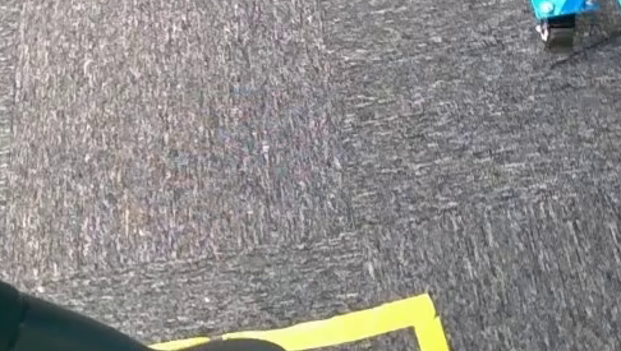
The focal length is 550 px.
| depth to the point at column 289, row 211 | 269 millimetres. |
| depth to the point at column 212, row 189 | 277 millimetres. |
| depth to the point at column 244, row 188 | 275 millimetres. |
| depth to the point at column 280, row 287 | 263 millimetres. |
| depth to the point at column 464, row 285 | 251 millimetres. |
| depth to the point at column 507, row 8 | 275 millimetres. |
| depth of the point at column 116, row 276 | 276 millimetres. |
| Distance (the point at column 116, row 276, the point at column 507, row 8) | 238 millimetres. |
